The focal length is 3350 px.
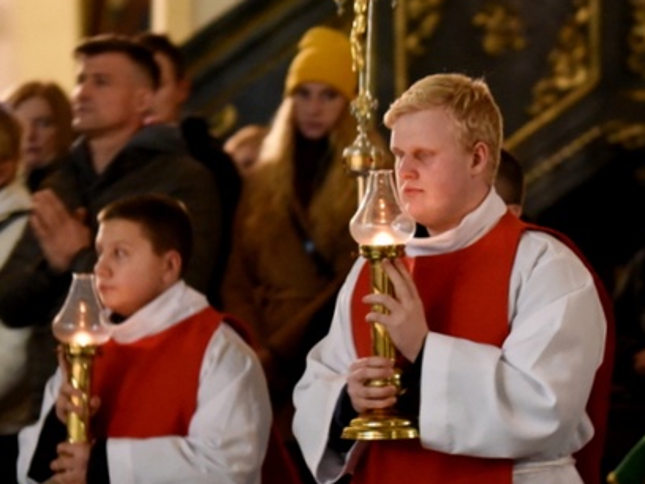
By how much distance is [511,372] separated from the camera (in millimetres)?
7523

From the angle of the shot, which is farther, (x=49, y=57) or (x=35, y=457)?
(x=49, y=57)

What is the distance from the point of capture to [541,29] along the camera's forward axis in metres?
15.8

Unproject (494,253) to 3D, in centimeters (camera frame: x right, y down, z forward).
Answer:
(40, 3, 776)

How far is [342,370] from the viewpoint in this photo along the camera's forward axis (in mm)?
7917

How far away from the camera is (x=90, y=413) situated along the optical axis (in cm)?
848

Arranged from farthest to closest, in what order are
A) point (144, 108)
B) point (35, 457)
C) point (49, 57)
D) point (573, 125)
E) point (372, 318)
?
point (49, 57)
point (573, 125)
point (144, 108)
point (35, 457)
point (372, 318)

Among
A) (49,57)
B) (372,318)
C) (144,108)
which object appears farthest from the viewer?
(49,57)

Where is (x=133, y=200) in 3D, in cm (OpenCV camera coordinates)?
(-50, -11, 887)

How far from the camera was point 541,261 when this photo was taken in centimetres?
773

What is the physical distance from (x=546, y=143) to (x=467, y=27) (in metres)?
0.69

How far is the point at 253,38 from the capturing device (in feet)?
53.1

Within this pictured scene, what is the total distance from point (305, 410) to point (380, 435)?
0.50 meters

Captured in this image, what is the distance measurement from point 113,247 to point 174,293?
8.3 inches

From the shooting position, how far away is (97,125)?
34.4 feet

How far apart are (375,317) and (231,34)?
904 centimetres

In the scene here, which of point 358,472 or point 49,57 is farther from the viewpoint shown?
point 49,57

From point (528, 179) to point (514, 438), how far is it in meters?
8.10

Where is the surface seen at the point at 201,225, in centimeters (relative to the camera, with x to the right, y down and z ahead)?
(-37, -5, 1029)

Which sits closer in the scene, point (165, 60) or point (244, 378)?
point (244, 378)

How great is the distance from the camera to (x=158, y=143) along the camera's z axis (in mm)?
10375

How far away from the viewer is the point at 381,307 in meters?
7.41

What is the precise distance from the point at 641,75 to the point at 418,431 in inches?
328
